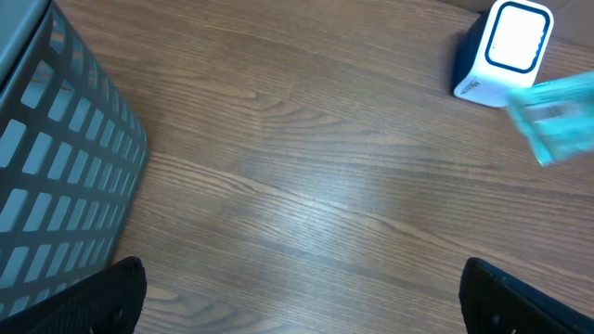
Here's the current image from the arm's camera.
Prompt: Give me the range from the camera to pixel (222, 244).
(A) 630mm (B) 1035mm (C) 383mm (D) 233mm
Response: C

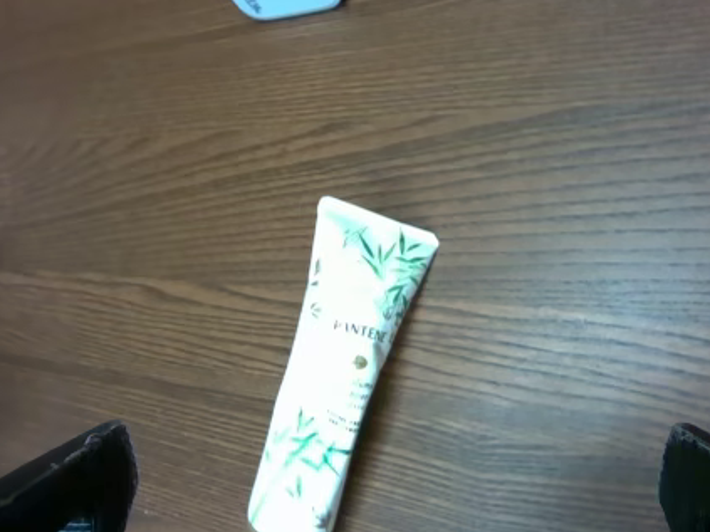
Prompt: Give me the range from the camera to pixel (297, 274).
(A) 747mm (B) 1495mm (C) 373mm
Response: C

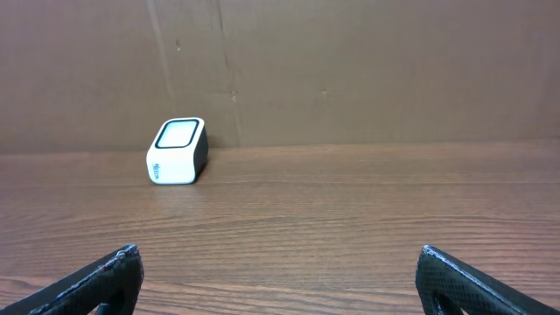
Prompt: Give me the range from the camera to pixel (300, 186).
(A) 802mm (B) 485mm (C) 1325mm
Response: B

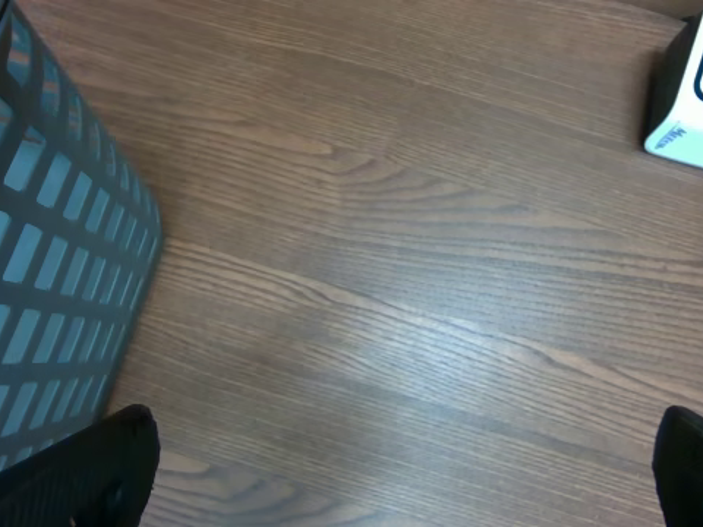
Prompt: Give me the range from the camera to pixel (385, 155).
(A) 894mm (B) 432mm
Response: B

